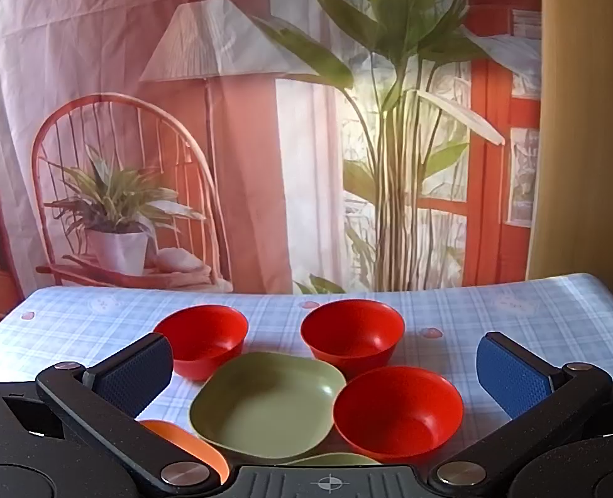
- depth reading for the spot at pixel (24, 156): 32 inches
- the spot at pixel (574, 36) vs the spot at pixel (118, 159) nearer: The spot at pixel (574, 36)
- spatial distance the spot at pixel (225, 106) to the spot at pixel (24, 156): 18 inches
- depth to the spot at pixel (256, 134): 28 inches
